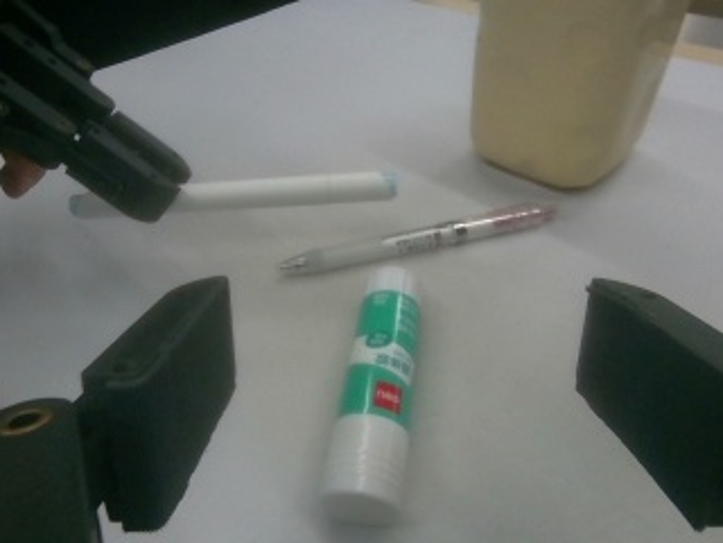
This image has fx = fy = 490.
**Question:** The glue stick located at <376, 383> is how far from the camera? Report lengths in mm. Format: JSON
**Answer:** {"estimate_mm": 166}

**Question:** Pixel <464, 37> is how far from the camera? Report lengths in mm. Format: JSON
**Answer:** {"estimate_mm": 457}

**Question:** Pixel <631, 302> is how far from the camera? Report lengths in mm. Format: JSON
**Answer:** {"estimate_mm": 87}

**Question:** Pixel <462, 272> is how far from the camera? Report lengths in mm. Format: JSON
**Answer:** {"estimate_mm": 237}

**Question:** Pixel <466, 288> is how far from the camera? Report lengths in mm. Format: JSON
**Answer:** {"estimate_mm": 230}

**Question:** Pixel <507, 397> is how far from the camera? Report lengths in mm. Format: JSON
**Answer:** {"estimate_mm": 188}

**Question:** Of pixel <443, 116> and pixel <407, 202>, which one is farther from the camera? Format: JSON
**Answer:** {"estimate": "pixel <443, 116>"}

